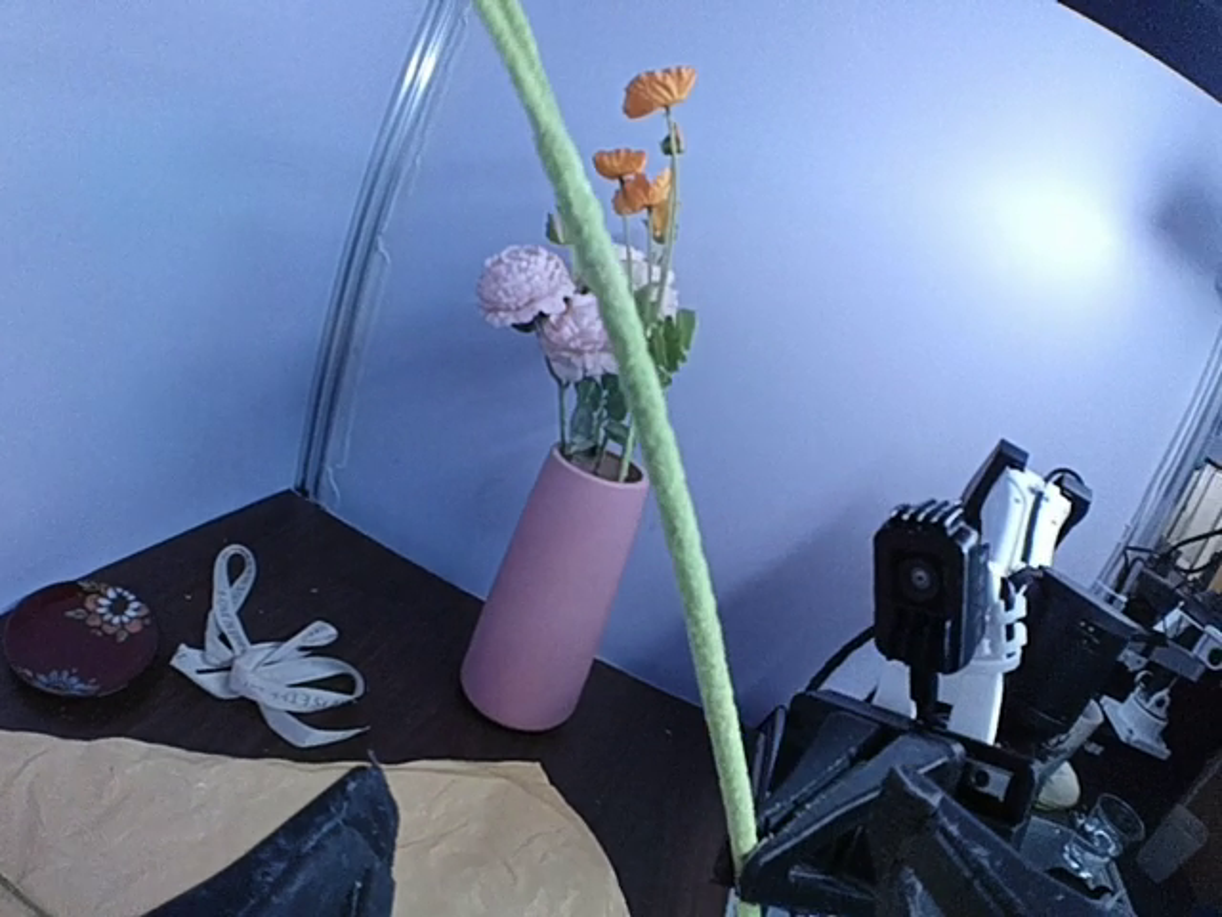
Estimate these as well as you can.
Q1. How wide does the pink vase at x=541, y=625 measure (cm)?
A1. 10.1 cm

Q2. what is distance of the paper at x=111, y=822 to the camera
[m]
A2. 0.311 m

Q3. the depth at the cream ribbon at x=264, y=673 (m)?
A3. 0.496 m

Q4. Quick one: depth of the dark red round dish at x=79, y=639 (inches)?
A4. 16.7 in

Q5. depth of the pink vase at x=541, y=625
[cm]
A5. 54.5 cm

